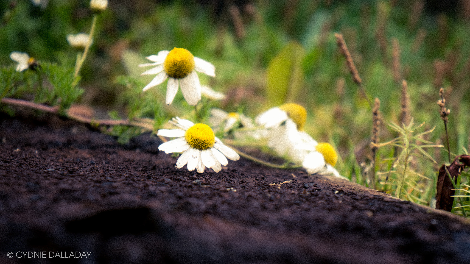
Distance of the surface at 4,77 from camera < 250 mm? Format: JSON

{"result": true}

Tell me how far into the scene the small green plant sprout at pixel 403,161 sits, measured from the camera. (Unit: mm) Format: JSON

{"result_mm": 141}

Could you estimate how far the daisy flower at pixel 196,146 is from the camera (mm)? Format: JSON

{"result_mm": 132}

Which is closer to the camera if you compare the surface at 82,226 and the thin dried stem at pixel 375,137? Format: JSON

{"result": "surface at 82,226"}

